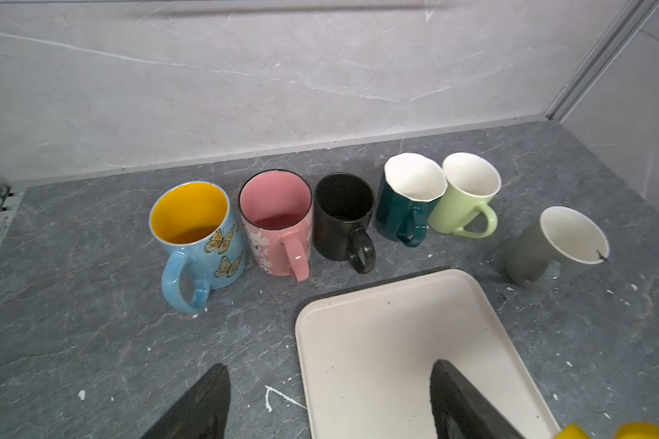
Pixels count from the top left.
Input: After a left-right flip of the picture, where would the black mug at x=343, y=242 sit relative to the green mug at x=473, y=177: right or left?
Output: right
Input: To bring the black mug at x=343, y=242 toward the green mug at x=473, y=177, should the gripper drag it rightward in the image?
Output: yes
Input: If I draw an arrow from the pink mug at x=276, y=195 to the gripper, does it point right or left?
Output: right
